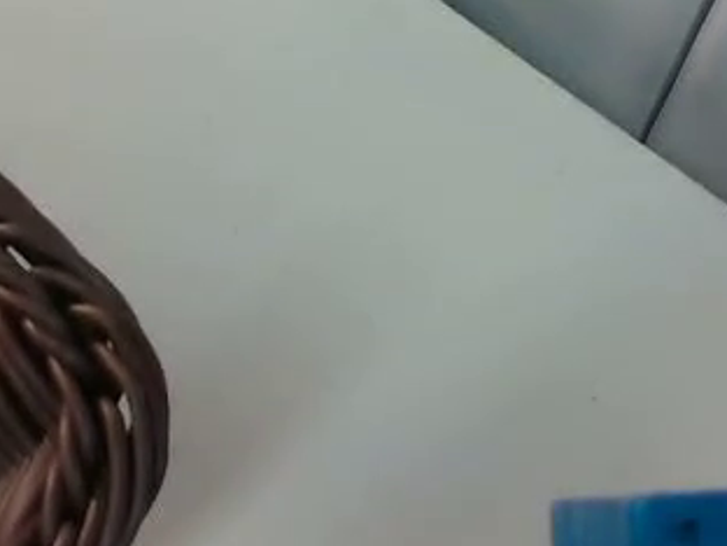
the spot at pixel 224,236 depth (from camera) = 48.0 centimeters
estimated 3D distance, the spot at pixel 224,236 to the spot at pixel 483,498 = 12.4 centimeters
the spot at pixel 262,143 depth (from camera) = 50.1 centimeters
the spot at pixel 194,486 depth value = 43.4 centimeters
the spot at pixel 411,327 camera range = 47.0 centimeters
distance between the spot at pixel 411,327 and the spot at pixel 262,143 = 8.8 centimeters
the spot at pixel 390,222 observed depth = 49.0 centimeters
